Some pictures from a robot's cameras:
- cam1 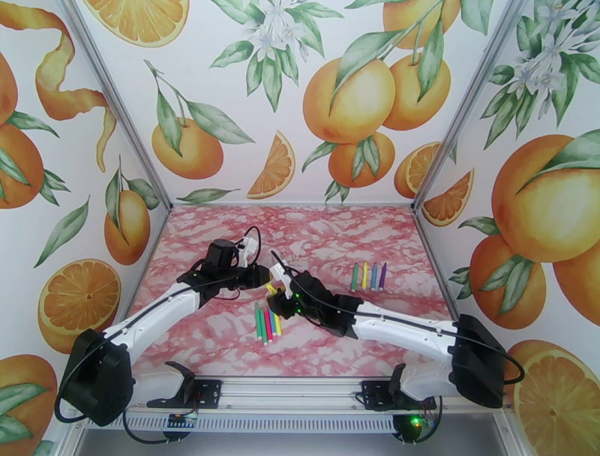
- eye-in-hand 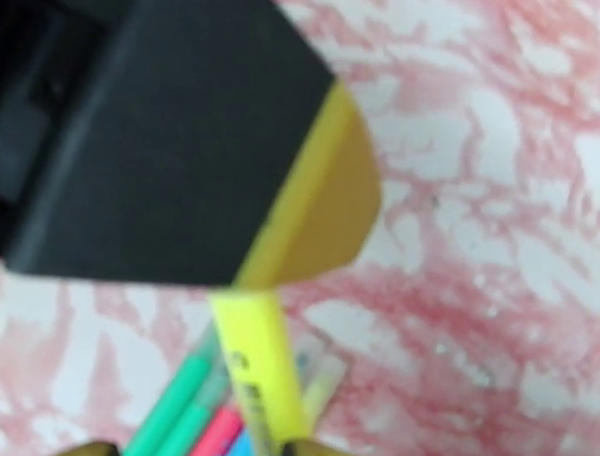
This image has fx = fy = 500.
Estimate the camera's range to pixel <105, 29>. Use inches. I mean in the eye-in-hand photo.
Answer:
2.5 inches.
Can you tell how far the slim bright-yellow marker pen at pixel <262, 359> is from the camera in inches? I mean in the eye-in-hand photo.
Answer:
Looks like 3.7 inches.
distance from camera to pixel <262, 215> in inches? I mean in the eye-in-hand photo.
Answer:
Depth: 2.8 inches.
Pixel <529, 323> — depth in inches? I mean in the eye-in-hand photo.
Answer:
It's roughly 9.9 inches from the lens.
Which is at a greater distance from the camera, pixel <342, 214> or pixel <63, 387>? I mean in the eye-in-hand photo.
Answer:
I'd go with pixel <63, 387>.
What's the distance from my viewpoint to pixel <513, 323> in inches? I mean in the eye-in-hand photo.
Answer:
I'd say 10.0 inches.
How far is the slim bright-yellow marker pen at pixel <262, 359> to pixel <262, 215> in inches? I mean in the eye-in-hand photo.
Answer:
~1.4 inches
